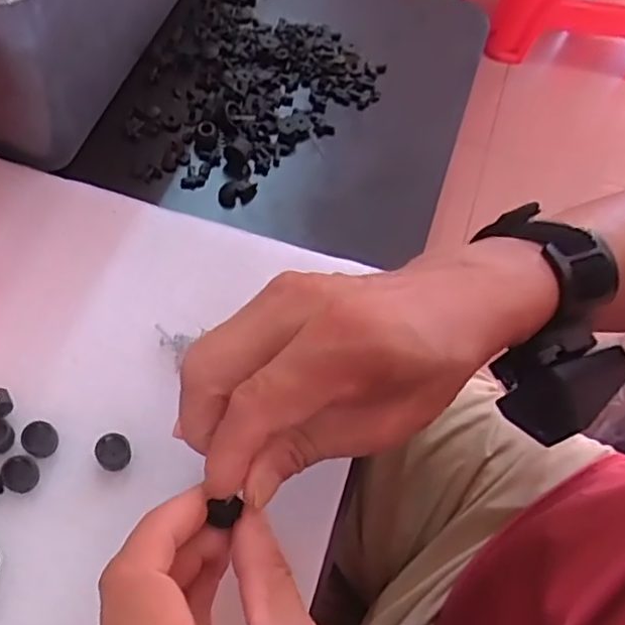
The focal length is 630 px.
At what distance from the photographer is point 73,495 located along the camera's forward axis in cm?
28.3

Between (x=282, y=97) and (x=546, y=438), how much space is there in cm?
27.6

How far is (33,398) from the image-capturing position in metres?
0.303

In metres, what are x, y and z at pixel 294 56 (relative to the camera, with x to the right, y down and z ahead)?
(-0.016, -0.175, 0.453)

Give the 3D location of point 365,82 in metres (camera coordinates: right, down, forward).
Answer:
(0.032, -0.155, 0.456)

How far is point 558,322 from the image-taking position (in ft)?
1.001

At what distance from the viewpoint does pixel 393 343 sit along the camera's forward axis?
21.7 centimetres

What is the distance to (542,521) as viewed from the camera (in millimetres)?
375

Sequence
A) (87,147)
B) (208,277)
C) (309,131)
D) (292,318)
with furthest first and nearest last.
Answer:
(309,131)
(87,147)
(208,277)
(292,318)

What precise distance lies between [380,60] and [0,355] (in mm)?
324

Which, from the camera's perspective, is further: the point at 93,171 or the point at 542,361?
the point at 93,171

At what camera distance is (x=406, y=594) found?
435 millimetres

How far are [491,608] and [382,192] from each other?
0.813 feet

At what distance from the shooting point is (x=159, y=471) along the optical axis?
0.294m

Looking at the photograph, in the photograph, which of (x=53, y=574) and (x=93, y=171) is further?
(x=93, y=171)

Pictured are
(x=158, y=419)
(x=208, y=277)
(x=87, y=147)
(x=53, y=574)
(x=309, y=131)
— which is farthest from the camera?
(x=309, y=131)

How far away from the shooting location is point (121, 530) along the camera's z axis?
27.9 cm

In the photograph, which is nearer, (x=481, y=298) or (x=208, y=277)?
(x=481, y=298)

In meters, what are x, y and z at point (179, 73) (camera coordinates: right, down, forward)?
(-0.094, -0.165, 0.439)

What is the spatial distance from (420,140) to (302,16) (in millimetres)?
135

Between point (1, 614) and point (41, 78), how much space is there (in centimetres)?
26.3

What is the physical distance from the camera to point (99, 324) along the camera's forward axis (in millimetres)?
327

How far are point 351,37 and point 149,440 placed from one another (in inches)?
12.77
